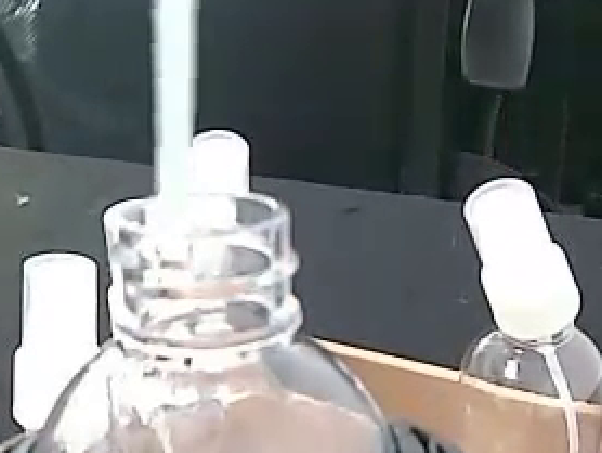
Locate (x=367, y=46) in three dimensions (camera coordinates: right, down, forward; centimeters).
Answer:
(5.3, -14.6, 80.9)

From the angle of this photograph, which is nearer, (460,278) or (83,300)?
(83,300)

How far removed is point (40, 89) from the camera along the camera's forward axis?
875 mm

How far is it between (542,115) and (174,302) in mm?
1403

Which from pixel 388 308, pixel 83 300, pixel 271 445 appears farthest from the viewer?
pixel 388 308

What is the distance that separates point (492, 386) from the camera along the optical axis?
27.3 cm

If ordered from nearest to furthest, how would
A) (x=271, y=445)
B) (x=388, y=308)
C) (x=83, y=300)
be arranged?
(x=271, y=445), (x=83, y=300), (x=388, y=308)

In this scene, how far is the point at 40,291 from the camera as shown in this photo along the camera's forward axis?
9.26 inches

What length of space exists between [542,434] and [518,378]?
0.061ft

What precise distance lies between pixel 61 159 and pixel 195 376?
20.53 inches

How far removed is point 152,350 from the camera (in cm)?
11.1

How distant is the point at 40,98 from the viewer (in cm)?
87.4

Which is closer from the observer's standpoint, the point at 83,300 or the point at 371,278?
the point at 83,300

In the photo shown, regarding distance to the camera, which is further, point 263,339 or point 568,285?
point 568,285

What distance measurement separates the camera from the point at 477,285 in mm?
463

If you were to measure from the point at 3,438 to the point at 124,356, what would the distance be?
320mm

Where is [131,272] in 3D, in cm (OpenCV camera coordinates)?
(-1.9, 0.5, 10.9)

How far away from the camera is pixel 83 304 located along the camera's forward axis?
23.6 centimetres

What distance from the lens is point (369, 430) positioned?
0.385ft

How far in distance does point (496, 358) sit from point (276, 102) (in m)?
0.59

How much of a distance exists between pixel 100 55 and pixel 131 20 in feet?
0.17

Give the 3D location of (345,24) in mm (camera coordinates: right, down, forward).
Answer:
(35, -160, 796)

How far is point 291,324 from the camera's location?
0.12 metres
